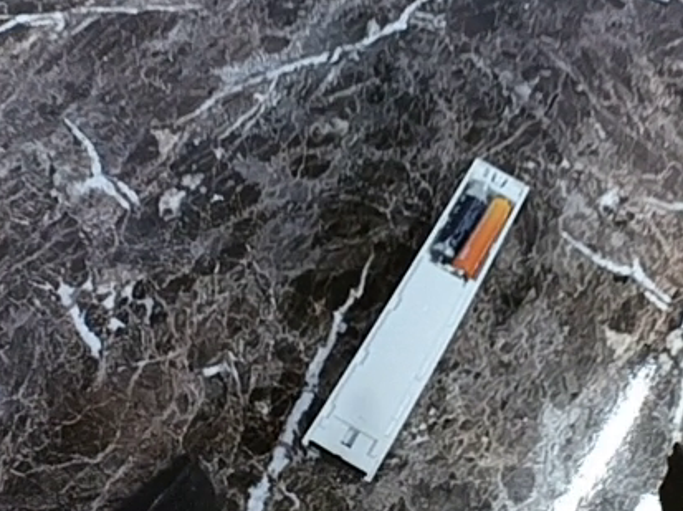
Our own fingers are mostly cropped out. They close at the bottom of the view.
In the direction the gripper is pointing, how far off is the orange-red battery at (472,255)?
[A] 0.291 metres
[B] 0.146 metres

B

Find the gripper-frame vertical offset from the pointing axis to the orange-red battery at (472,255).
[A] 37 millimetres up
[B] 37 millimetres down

B

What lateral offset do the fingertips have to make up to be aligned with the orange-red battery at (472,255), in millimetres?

15 millimetres to the right

